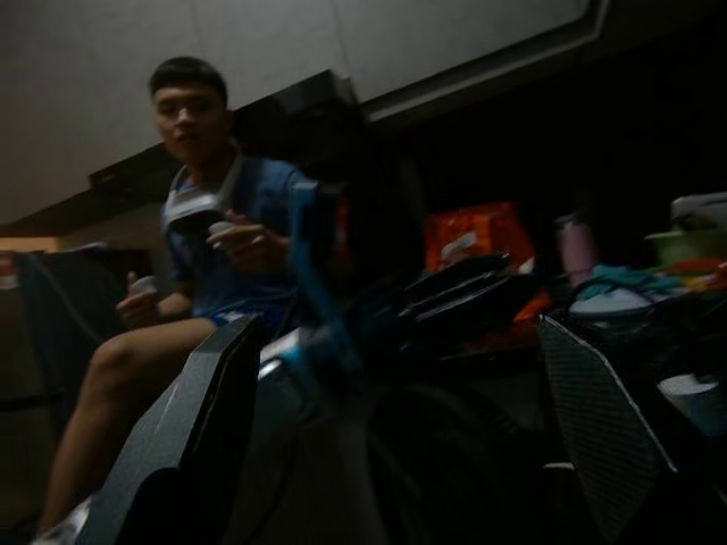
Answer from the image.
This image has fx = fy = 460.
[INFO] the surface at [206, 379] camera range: 0.076 meters.
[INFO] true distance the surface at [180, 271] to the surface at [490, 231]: 0.827 meters.
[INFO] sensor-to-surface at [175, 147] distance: 1.103 meters.
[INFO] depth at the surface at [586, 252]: 1.035 meters.
